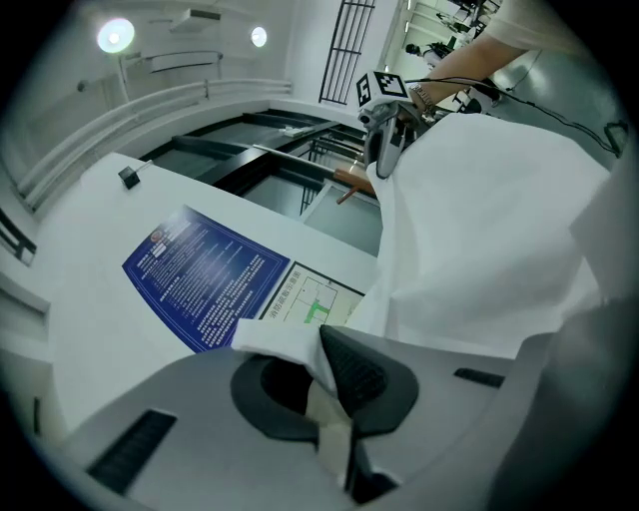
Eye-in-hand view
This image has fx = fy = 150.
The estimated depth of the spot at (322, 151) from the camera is 178.5 centimeters.
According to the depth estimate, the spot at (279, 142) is 145.1 centimeters from the camera.
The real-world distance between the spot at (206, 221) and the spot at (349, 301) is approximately 48.9 centimeters.
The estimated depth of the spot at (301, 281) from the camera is 36.8 centimeters.
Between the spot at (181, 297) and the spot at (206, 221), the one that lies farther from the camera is the spot at (206, 221).
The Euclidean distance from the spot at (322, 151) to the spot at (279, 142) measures 61.4 centimeters.
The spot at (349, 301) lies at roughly 36.4 centimeters from the camera.
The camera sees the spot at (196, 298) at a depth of 28.7 centimeters.
